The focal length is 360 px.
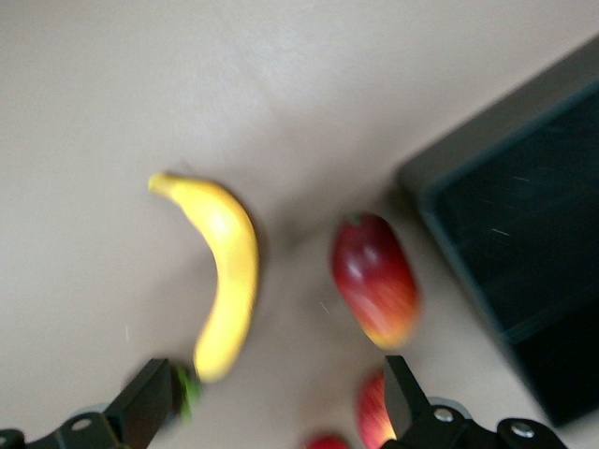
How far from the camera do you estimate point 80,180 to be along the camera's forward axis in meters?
0.30

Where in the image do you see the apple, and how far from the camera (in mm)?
[372,412], 327 mm

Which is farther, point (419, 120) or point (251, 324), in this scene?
point (251, 324)

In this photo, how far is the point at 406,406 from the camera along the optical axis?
0.12 m

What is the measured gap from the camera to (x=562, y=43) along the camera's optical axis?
28.2 cm

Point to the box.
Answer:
[487, 140]

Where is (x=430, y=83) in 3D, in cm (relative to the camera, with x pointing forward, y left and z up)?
(28.7, -10.2, 11.5)

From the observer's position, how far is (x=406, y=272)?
11.19 inches

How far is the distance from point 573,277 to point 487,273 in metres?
0.09

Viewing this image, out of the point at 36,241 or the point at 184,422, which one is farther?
the point at 184,422

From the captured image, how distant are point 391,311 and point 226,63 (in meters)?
0.23

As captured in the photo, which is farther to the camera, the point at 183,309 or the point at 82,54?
the point at 183,309

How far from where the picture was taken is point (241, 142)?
0.966ft

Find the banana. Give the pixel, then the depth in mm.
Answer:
(228, 270), 292 mm

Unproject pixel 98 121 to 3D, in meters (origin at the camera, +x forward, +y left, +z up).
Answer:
(0.284, 0.161, 0.085)

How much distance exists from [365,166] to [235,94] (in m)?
0.12

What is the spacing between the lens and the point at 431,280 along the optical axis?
343mm

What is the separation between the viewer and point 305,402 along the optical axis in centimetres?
38.1

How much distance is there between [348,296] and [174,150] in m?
0.18

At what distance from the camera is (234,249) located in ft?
0.95
